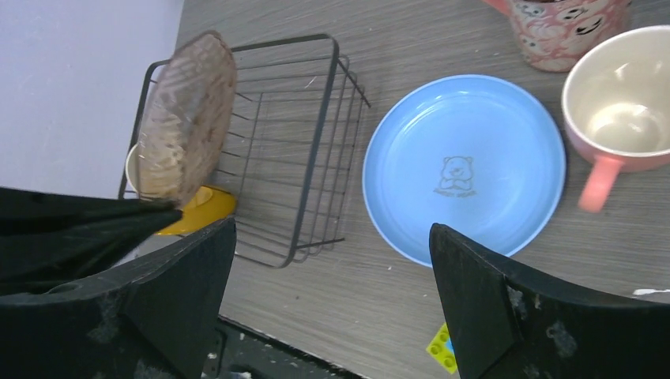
**Question:** Length of the straight line joining the yellow plate at pixel (193, 214) and pixel (268, 339), in inches? Roughly is fine. Answer in a sentence.
**Answer:** The actual distance between the yellow plate at pixel (193, 214) and pixel (268, 339) is close to 8 in.

**Question:** Is pixel (627, 236) further back in the scene than the yellow plate at pixel (193, 214)? Write 1 for yes and 0 for no.
**Answer:** 0

**Question:** Now find how far pixel (627, 236) is from the salmon mug at pixel (624, 103). [inches] Roughly is fine. Reply in plain English.
**Answer:** Straight-line distance, the salmon mug at pixel (624, 103) to pixel (627, 236): 4 in.

**Question:** Tell which is farther away: the salmon mug at pixel (624, 103) or pixel (322, 184). Answer in a sentence.
**Answer:** Of the salmon mug at pixel (624, 103) and pixel (322, 184), the one with the larger depth is pixel (322, 184).

**Question:** Work out how far pixel (268, 339) is from the camera's viewpoint. [inches] Roughly is fine. Tell me briefly.
**Answer:** The camera is separated from pixel (268, 339) by 19 in.

**Question:** Identify whichever of pixel (595, 242) and pixel (110, 187) lies farther from the camera. Answer in a sentence.
**Answer:** In this photo, of pixel (595, 242) and pixel (110, 187), the more distant one is pixel (110, 187).

**Question:** what depth is pixel (624, 219) at
[inches] Roughly is fine. Tell me briefly.
**Answer:** The picture puts pixel (624, 219) at a depth of 11 in.

